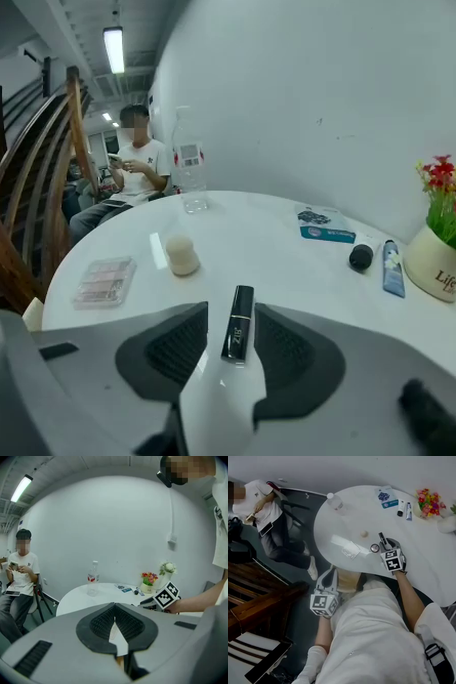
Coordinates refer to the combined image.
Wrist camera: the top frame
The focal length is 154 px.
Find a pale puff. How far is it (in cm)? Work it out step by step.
Position in the image: (181, 255)
Edges: (173, 234), (188, 274)
Span in pixels = sqrt((188 - 173)^2 + (274 - 234)^2) = 43 px
Actual span: about 5.6 cm
Depth = focal length * actual span / span in pixels = 154 * 5.6 / 43 = 20.1 cm
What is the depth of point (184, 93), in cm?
98.9
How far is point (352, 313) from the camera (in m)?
0.14
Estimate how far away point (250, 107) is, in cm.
49.4
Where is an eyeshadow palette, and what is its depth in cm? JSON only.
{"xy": [106, 279], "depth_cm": 18.1}
